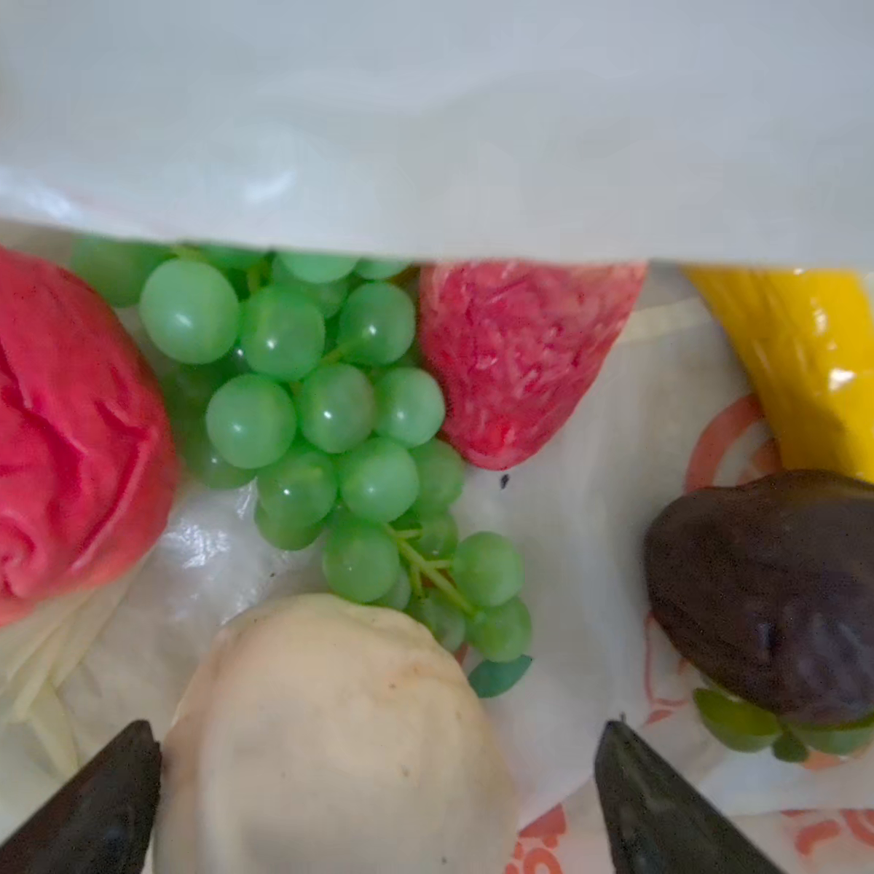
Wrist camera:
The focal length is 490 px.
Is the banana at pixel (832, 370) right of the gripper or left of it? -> right
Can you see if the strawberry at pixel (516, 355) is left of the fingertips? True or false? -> false
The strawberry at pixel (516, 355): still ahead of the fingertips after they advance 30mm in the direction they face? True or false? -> true
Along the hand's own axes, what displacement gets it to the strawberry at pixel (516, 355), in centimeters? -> 3.5cm to the right, 5.8cm up and 5.1cm forward
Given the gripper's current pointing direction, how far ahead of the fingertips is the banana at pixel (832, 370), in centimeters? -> 7.0cm
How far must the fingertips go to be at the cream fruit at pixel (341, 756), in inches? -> 0.5in
